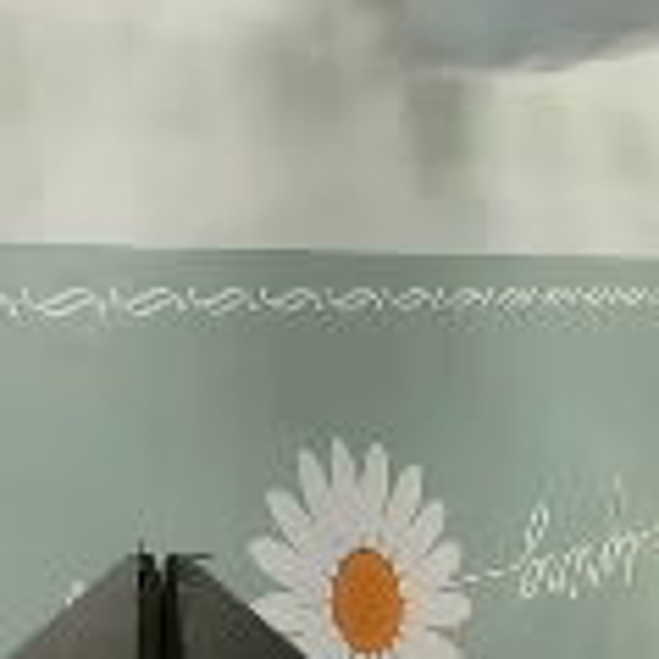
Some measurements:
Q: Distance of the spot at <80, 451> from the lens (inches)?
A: 15.9
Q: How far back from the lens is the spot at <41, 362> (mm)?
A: 400
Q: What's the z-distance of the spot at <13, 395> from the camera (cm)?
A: 39.0
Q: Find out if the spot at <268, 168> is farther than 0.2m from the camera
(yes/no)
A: Yes.
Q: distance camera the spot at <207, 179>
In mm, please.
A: 472
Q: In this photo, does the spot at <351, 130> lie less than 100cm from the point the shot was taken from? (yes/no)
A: Yes.
